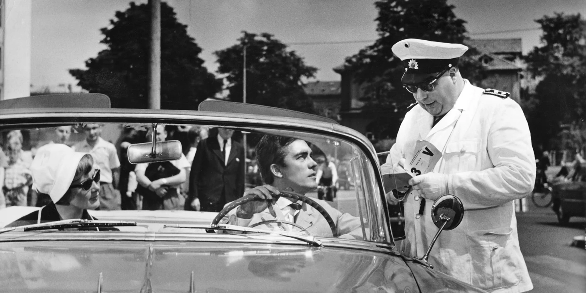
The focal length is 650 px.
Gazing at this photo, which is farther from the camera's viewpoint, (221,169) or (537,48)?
(537,48)

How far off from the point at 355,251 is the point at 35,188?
134 cm

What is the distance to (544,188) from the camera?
13.9 ft

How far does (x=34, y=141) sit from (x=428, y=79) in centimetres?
187

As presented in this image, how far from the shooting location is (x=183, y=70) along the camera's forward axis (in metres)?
4.66

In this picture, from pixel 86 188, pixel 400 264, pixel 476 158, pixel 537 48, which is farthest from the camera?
pixel 537 48

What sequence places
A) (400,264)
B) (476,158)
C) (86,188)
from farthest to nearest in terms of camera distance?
(476,158), (86,188), (400,264)

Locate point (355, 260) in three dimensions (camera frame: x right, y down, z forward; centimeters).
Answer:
(21, 39, 222)

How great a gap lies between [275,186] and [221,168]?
0.36 meters

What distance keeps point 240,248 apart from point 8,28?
2.70m

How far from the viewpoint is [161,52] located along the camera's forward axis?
462cm

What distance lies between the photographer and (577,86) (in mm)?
4414

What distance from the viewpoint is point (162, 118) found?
2459 mm

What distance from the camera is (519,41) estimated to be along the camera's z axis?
433 centimetres

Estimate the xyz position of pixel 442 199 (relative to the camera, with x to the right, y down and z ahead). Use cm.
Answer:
(55, 20, 239)

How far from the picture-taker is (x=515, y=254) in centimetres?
309

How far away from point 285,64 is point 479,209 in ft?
6.59

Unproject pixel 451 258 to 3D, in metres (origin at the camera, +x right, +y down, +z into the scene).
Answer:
(0.77, 0.54, 3.16)

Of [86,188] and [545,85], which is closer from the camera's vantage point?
[86,188]

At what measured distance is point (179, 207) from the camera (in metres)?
3.11

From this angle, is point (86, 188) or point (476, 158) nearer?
point (86, 188)

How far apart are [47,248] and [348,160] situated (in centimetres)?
120

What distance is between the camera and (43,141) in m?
2.64
